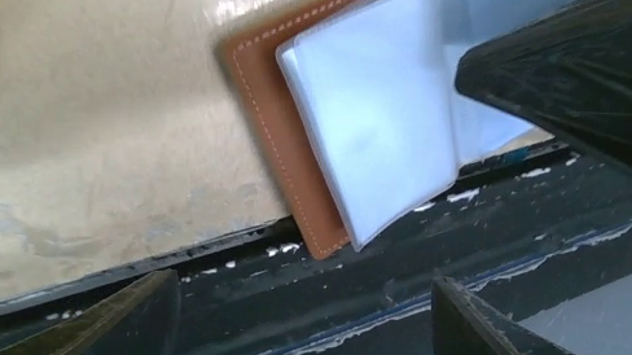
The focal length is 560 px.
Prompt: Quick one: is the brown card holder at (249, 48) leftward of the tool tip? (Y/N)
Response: Y.

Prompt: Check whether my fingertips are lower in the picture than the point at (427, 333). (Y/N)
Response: N.

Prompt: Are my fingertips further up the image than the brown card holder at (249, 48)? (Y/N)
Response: N.

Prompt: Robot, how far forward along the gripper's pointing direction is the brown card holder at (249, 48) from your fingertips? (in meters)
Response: Around 0.075 meters to go.

